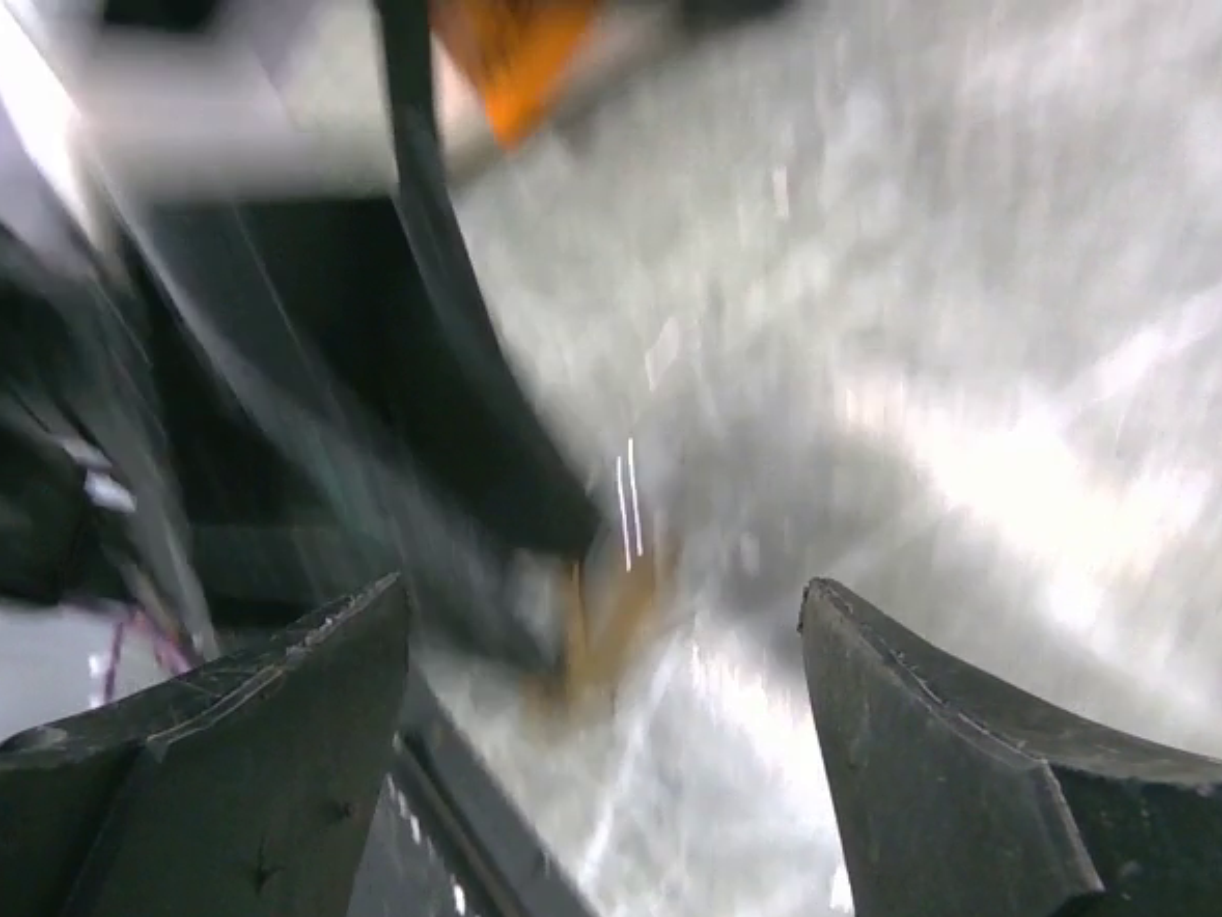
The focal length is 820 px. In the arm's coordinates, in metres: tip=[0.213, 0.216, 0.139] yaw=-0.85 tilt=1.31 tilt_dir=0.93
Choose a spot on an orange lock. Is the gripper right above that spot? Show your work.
Orange lock: pixel (515, 46)
Spot straight below the gripper: (876, 676)
Error right in the image ≈ -0.112 m
Error up in the image ≈ 0.278 m
Image right, in the arm's axes = (cos(yaw), sin(yaw)) = (cos(-0.85), sin(-0.85)) = (0.660, -0.751)
Image up, in the arm's axes = (-sin(yaw), cos(yaw)) = (0.751, 0.660)
Move = error right · image right + error up · image up = -0.112 · (0.660, -0.751) + 0.278 · (0.751, 0.660) = (0.135, 0.268) m
Target = tip + move = (0.213, 0.216) + (0.135, 0.268) = (0.348, 0.484) m
Distance to move = √(0.135² + 0.268²) = 0.300 m
Lined up (within 0.02 m)? 0.300 ≥ 0.02, so no
